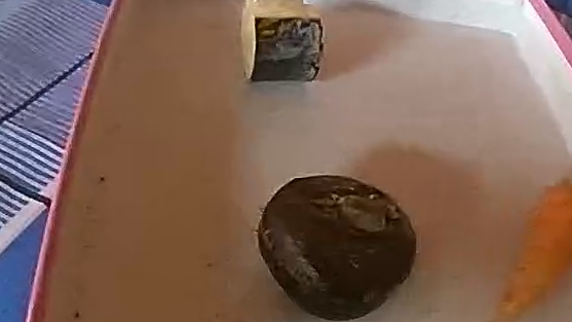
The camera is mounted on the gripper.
The dark round fruit seen at (x=335, y=237) is the destination. Which way should the small orange carrot be pushed: left or right?
Left.
Estimate the width of the dark round fruit seen at (x=335, y=237): is it below 3 cm?
Nope.
